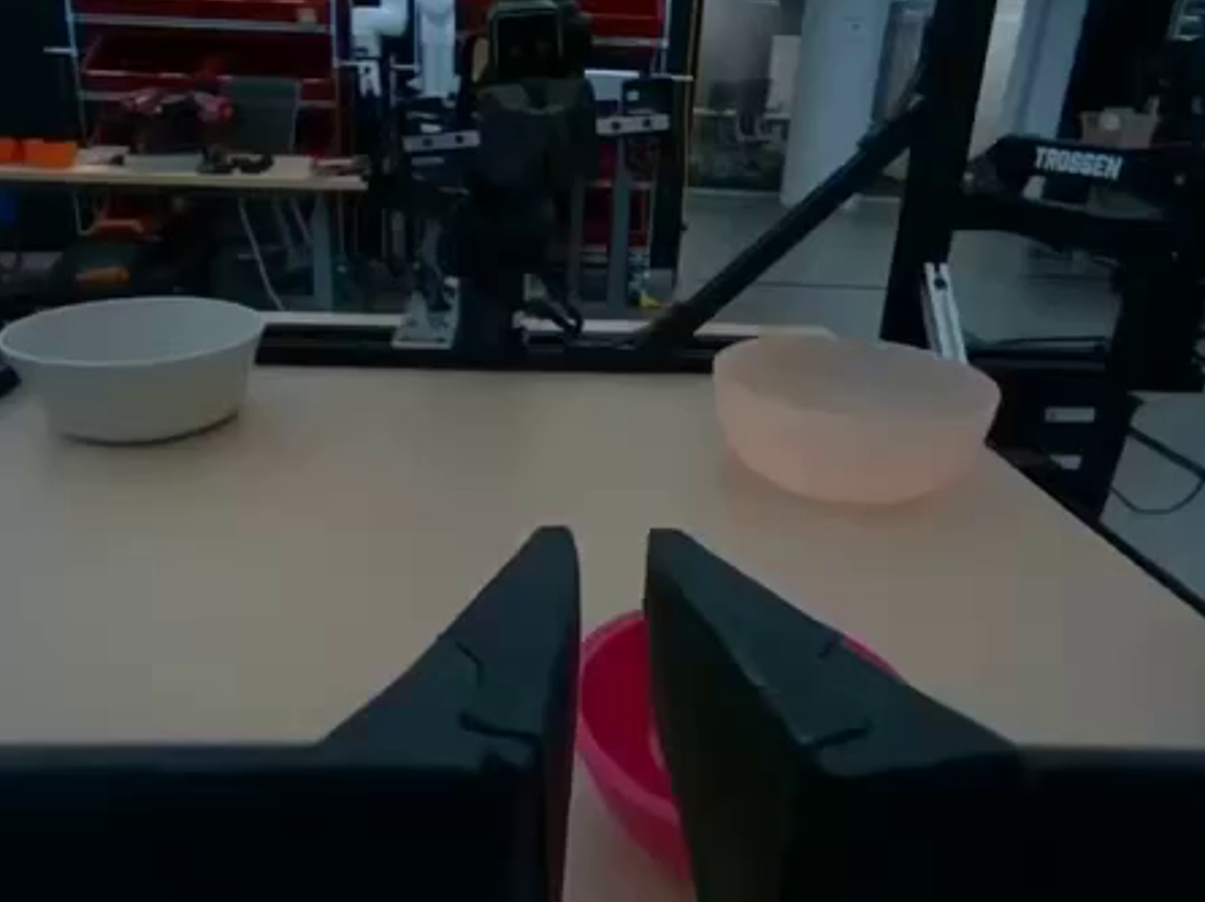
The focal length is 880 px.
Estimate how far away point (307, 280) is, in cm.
311.6
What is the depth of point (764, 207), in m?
5.10
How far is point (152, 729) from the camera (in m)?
0.34
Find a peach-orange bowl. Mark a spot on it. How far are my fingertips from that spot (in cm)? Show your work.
Where the fingertips would meet: at (628, 576), depth ~ 11.0 cm
Peach-orange bowl: at (840, 442), depth ~ 50.3 cm
Ahead = object depth - fingertip depth = 50.3 - 11.0 = 39.3 cm
Right of the fingertips ~ 15.8 cm
Down from the fingertips ~ -0.7 cm
Straight-line distance = sqrt(ahead**2 + right**2 + down**2) = sqrt(39.3**2 + 15.8**2 + (-0.7)**2) = 42.4 cm
